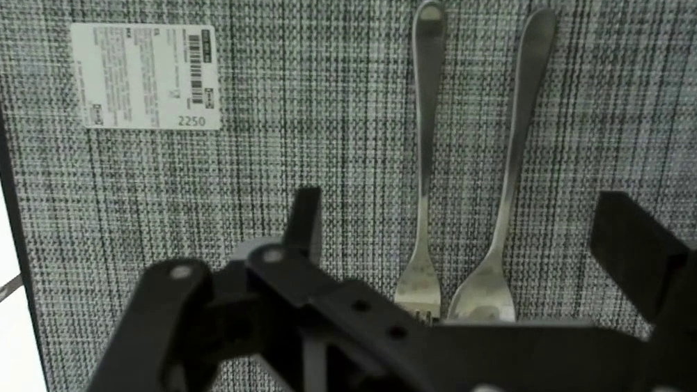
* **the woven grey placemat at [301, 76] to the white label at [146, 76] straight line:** 6.6 cm
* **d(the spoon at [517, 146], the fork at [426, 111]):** 4.3 cm
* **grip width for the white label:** 6.1 cm
